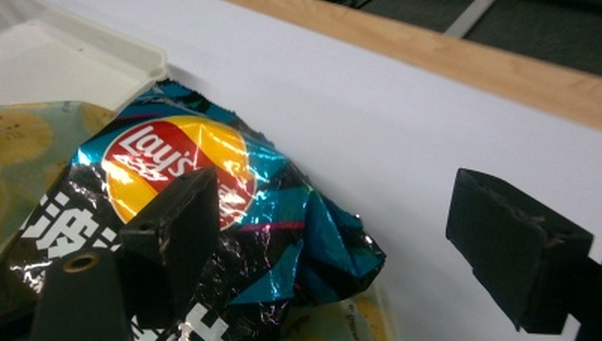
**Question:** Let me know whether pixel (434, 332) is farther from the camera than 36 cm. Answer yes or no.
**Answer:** no

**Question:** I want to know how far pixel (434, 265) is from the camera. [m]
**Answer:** About 0.195 m from the camera.

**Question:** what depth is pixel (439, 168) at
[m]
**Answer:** About 0.232 m.

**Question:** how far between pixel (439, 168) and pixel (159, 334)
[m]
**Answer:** Just about 0.201 m.

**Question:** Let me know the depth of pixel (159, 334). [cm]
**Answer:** 10.4 cm, roughly.

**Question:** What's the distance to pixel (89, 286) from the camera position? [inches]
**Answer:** Roughly 2.2 in.

